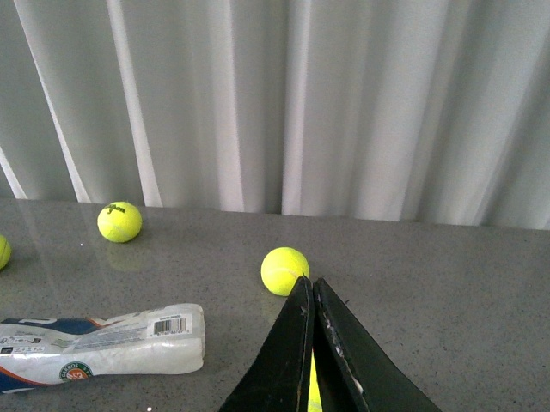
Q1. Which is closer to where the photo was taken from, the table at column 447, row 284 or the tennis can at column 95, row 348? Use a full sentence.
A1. Of the table at column 447, row 284 and the tennis can at column 95, row 348, the shallower in depth is the tennis can.

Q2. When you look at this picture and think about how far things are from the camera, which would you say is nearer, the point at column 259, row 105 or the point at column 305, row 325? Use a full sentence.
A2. Between the point at column 259, row 105 and the point at column 305, row 325, the one that comes first in depth is the point at column 305, row 325.

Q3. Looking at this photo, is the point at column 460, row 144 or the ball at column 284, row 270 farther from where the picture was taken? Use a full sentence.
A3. Given the point at column 460, row 144 and the ball at column 284, row 270, the farther one from the lens is the point at column 460, row 144.

